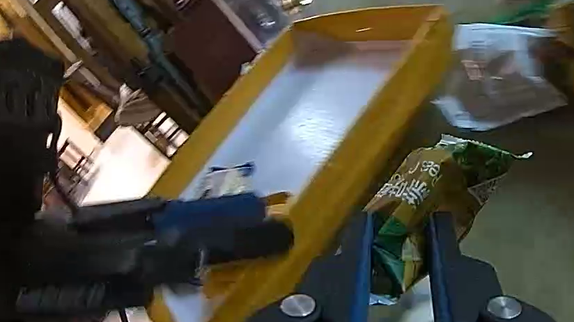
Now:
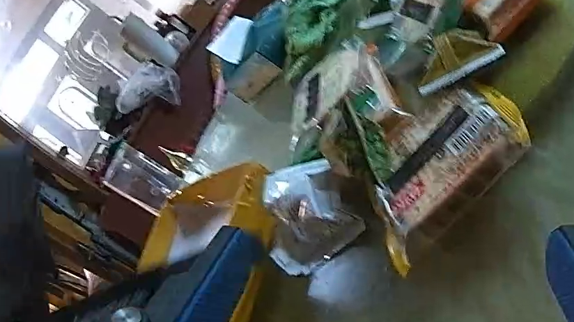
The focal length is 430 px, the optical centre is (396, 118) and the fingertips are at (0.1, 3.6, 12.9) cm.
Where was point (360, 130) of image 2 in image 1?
out of view
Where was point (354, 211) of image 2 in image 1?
[554, 86]
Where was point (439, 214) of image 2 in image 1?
out of view
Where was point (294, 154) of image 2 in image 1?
[495, 13]
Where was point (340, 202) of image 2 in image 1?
[543, 72]
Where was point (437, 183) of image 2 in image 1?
out of view
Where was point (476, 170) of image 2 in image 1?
out of view
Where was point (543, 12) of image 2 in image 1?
out of view
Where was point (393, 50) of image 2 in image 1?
out of view
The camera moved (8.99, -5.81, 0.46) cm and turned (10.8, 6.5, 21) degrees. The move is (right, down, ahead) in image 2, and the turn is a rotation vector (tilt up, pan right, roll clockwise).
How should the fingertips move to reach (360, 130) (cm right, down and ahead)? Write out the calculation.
Same point in image 1: out of view, so can't triangulate
Depth by eye ≈ 23.1 cm
Right of the camera = (x - centre x) * depth / focal length = (360 - 396) * 23.1 / 430 = -1.9 cm
Down from the camera = (y - centre y) * depth / focal length = (130 - 118) * 23.1 / 430 = 0.6 cm
From the fingertips = (right, down, depth) - fingertips = (-1.9, 0.6, 23.1) - (0.1, 3.6, 12.9) = (-2.0, -3.0, 10.2) cm
Between the fingers? no
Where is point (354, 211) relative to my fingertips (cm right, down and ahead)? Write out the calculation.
Same point in image 1: (554, 86)
Lens distortion: small
Corrected for the turn = (554, 86) rotated by (-10.8, -6.5, -21) degrees = (494, 121)
Parallax in x = 494 - 354 = 140 px
Pixels from centre = 494 - 396 = 98 px
Depth = (focal length * move right - pixels from centre * move ahead) / parallax = (430 * 8.99 - 98 * 0.46) / 140 = (3865.7 - 45.08) / 140 = 3820.62 / 140 = 27.3 cm
Right of the camera = (x - centre x) * depth / focal length = (354 - 396) * 27.3 / 430 = -2.7 cm
Down from the camera = (y - centre y) * depth / focal length = (211 - 118) * 27.3 / 430 = 5.9 cm
From the fingertips = (right, down, depth) - fingertips = (-2.7, 5.9, 27.3) - (0.1, 3.6, 12.9) = (-2.8, 2.3, 14.4) cm
Between the fingers? no
